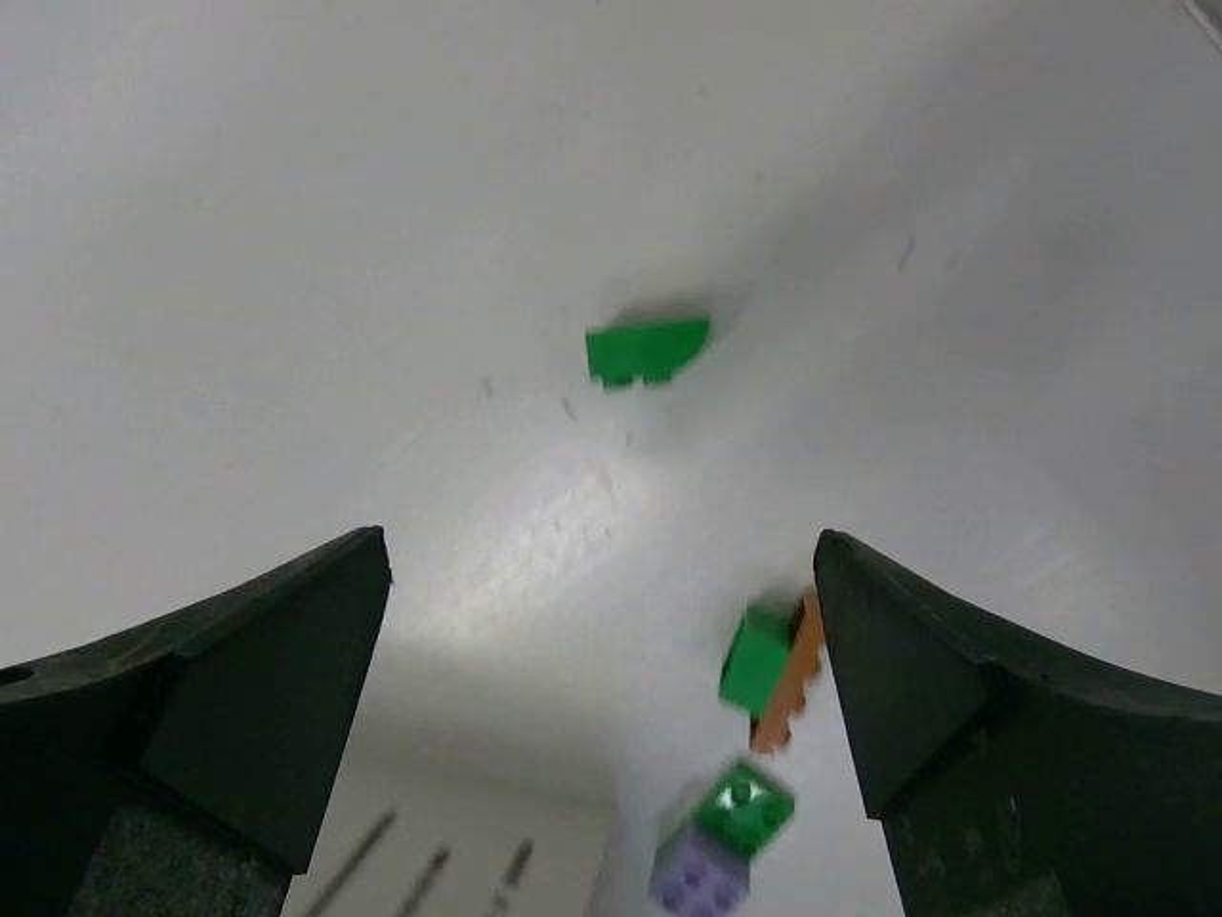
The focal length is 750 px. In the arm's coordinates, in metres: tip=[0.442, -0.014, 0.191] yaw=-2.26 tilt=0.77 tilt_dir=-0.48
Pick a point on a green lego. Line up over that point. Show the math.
Green lego: pixel (631, 352)
Where the gripper would land: (701, 452)
Gap right in the image ≈ -0.023 m
Gap up in the image ≈ 0.041 m
Image right, in the arm's axes = (cos(yaw), sin(yaw)) = (cos(-2.26), sin(-2.26)) = (-0.636, -0.772)
Image up, in the arm's axes = (-sin(yaw), cos(yaw)) = (0.772, -0.636)
Move = gap right · image right + gap up · image up = -0.023 · (-0.636, -0.772) + 0.041 · (0.772, -0.636) = (0.046, -0.008) m
New position = tip + move = (0.442, -0.014) + (0.046, -0.008) = (0.488, -0.022) m
Length of the move = √(0.046² + (-0.008)²) = 0.047 m
Lined up before moving (within 0.02 m)? 0.047 ≥ 0.02, so no
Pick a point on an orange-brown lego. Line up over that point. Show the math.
Orange-brown lego: pixel (770, 730)
Where the gripper would land: (701, 452)
Gap right in the image ≈ 0.032 m
Gap up in the image ≈ -0.106 m
Image right, in the arm's axes = (cos(yaw), sin(yaw)) = (cos(-2.26), sin(-2.26)) = (-0.636, -0.772)
Image up, in the arm's axes = (-sin(yaw), cos(yaw)) = (0.772, -0.636)
Move = gap right · image right + gap up · image up = 0.032 · (-0.636, -0.772) + (-0.106) · (0.772, -0.636) = (-0.102, 0.043) m
New position = tip + move = (0.442, -0.014) + (-0.102, 0.043) = (0.340, 0.029) m
Length of the move = √((-0.102)² + 0.043²) = 0.111 m
Lined up before moving (within 0.02 m)? 0.111 ≥ 0.02, so no
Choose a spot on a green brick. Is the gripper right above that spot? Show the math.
Green brick: pixel (757, 658)
Where the gripper would land: (701, 452)
Gap right in the image ≈ 0.026 m
Gap up in the image ≈ -0.077 m
Image right, in the arm's axes = (cos(yaw), sin(yaw)) = (cos(-2.26), sin(-2.26)) = (-0.636, -0.772)
Image up, in the arm's axes = (-sin(yaw), cos(yaw)) = (0.772, -0.636)
Move = gap right · image right + gap up · image up = 0.026 · (-0.636, -0.772) + (-0.077) · (0.772, -0.636) = (-0.076, 0.029) m
New position = tip + move = (0.442, -0.014) + (-0.076, 0.029) = (0.366, 0.015) m
Length of the move = √((-0.076)² + 0.029²) = 0.081 m
Lined up (within 0.02 m)? 0.081 ≥ 0.02, so no
